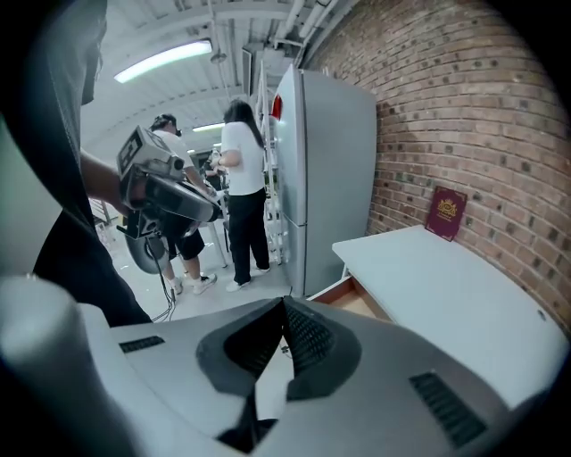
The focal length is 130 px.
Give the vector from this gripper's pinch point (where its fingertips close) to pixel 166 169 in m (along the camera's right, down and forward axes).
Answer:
(-0.184, -0.153, 0.059)

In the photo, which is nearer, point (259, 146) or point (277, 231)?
point (259, 146)

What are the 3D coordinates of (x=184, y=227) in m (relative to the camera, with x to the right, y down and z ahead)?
(-0.170, -0.007, 0.199)

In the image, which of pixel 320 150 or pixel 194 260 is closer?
pixel 320 150

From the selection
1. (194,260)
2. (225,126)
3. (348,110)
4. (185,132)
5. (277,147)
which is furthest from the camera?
(185,132)

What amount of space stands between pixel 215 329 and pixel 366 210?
3.345 ft

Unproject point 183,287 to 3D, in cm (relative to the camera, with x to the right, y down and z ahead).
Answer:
(-106.5, 59.6, 116.7)

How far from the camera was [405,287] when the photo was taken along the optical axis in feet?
0.863

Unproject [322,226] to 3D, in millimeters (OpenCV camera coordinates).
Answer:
(228, -29, 805)

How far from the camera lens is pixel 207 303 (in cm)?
103.0

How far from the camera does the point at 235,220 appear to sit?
39.21 inches

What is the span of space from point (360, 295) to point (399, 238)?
28.4cm

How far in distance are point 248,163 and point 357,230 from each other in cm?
89.2

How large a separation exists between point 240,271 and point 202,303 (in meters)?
0.468

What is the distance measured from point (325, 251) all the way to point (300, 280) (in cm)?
28.5

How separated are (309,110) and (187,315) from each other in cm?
165.4

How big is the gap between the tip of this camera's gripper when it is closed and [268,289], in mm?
1200

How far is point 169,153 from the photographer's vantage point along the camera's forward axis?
0.555 feet

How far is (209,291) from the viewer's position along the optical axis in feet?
3.786

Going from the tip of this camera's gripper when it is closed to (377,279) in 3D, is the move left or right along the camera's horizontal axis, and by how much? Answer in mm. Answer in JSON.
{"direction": "right", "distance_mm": 251}

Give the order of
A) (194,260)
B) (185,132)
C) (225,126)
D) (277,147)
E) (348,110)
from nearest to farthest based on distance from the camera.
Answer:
1. (348,110)
2. (225,126)
3. (277,147)
4. (194,260)
5. (185,132)

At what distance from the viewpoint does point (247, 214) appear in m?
1.003

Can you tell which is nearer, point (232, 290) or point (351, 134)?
point (351, 134)

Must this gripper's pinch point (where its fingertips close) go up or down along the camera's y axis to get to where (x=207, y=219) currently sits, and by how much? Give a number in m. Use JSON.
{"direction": "up", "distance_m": 0.069}

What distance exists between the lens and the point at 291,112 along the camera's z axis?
1.771 feet

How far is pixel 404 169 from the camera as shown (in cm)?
59.2

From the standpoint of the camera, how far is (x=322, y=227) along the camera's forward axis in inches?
31.83
